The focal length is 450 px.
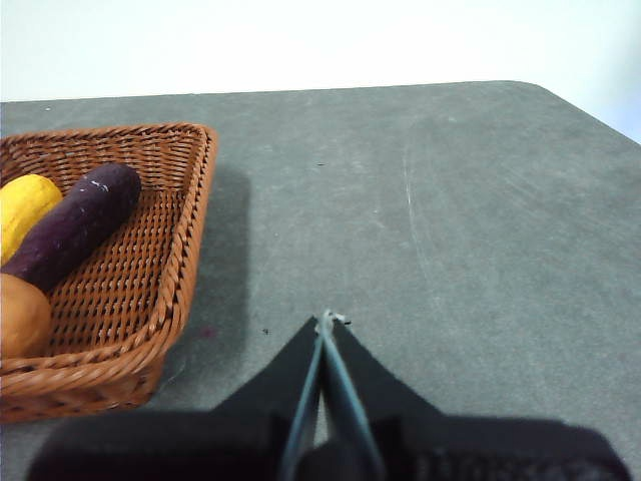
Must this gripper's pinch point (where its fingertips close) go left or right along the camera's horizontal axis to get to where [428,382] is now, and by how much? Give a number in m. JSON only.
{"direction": "right", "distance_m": 0.056}

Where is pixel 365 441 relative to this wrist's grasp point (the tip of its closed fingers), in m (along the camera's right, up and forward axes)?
(0.006, -0.007, -0.059)

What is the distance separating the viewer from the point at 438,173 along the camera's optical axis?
466mm

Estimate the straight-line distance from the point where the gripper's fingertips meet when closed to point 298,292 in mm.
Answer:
183

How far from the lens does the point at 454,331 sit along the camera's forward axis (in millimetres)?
285

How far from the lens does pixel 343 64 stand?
2.274 feet

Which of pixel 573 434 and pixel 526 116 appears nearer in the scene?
pixel 573 434

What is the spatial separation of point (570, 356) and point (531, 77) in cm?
60.3

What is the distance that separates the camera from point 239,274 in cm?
33.2

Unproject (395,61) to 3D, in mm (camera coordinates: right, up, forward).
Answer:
(103, 274, 699)

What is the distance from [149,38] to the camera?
0.643 metres

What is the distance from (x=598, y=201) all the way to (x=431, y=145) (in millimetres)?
184

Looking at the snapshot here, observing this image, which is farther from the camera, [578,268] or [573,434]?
[578,268]

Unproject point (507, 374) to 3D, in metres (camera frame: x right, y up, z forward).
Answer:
(0.101, -0.077, 0.258)

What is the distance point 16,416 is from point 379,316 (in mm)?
204

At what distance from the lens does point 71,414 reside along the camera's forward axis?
22.8 centimetres

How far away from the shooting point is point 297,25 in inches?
25.70

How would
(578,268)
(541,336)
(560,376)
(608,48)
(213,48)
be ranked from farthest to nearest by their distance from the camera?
(608,48)
(213,48)
(578,268)
(541,336)
(560,376)

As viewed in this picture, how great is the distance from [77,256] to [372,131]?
0.373 meters

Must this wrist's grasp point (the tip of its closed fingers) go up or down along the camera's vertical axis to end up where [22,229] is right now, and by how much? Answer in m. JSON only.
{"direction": "up", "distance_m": 0.032}

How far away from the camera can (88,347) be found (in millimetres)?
261

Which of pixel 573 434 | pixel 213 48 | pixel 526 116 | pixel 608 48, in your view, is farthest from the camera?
pixel 608 48

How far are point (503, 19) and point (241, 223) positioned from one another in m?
0.542

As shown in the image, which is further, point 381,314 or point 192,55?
point 192,55

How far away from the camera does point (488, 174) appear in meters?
0.463

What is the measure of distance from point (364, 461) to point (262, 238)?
302 mm

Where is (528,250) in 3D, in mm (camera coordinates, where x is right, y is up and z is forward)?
(157, -9, 356)
